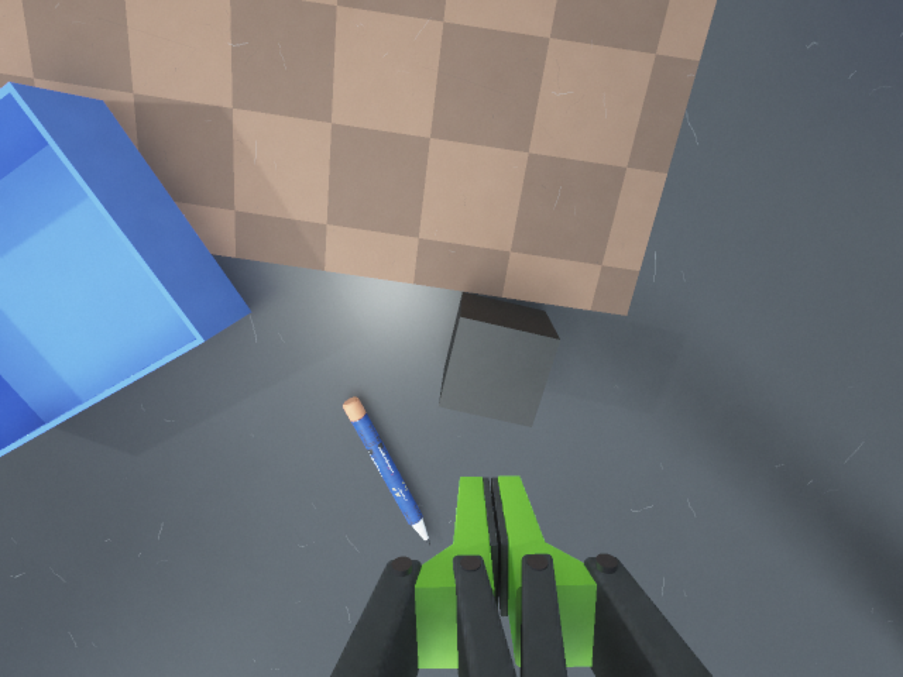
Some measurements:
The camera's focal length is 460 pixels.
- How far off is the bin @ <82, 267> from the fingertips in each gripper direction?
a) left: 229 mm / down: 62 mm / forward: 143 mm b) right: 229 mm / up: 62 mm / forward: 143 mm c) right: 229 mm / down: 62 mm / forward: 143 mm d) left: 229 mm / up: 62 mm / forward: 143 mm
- d
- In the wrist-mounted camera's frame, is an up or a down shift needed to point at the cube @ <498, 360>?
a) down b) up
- b
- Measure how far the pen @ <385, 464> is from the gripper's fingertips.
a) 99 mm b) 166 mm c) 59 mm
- b
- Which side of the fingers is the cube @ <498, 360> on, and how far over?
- right: 11 mm
